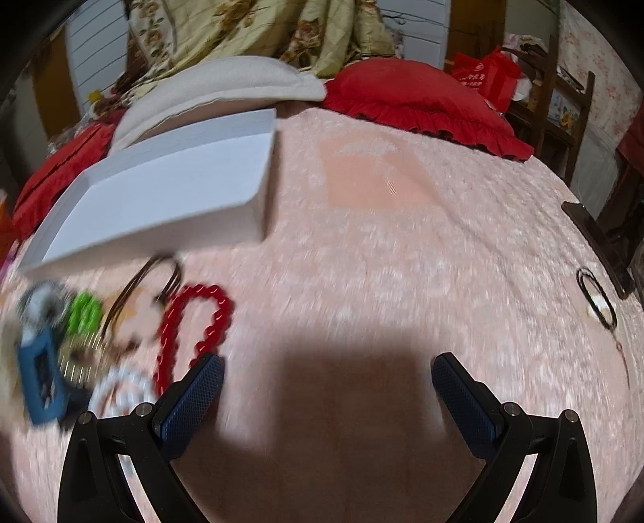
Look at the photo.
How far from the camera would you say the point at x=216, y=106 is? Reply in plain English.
About 0.268 metres.
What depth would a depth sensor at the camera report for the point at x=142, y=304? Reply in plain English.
Estimated at 0.126 metres.
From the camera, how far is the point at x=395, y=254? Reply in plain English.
About 0.148 metres.
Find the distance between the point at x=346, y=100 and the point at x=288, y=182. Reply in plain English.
Around 0.232 metres, point to point.
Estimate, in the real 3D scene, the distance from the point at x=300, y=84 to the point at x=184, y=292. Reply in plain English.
Around 0.326 metres, point to point.
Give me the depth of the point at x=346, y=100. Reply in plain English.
I'd estimate 0.302 metres.
